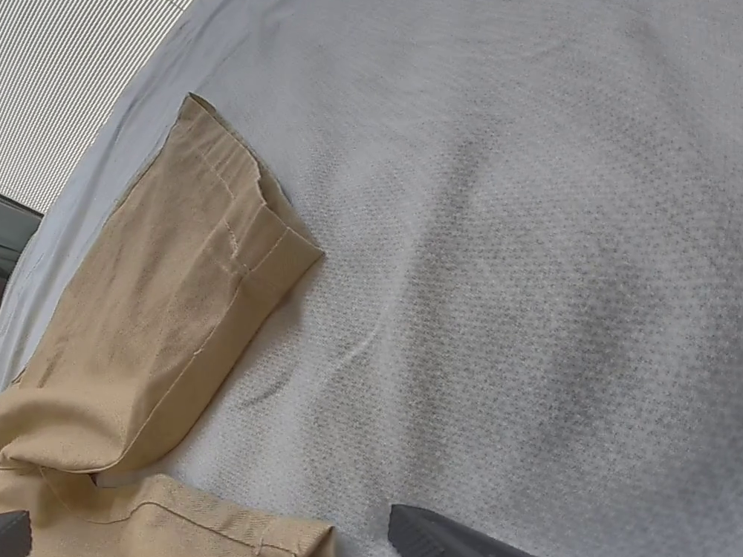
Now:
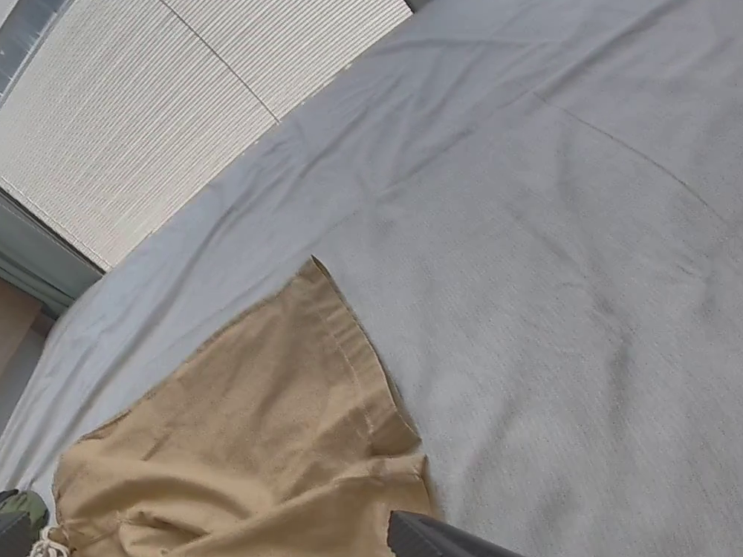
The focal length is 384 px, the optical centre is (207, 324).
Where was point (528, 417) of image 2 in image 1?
[508, 158]
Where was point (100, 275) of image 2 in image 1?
[40, 219]
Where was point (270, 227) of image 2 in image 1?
[167, 98]
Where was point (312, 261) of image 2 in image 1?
[191, 98]
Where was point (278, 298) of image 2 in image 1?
[160, 156]
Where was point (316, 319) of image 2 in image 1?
[197, 159]
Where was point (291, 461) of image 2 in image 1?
[157, 339]
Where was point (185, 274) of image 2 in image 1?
[96, 182]
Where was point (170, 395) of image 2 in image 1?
[63, 306]
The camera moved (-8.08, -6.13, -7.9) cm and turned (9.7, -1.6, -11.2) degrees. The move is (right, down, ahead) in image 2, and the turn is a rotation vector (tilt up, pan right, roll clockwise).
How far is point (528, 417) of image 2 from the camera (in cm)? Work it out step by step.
In image 1: (508, 158)
Lens distortion: too large to triangulate
Depth ≈ 16.0 cm
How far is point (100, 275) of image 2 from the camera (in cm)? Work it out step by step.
In image 1: (40, 219)
Lens distortion: too large to triangulate
Depth ≈ 134.7 cm
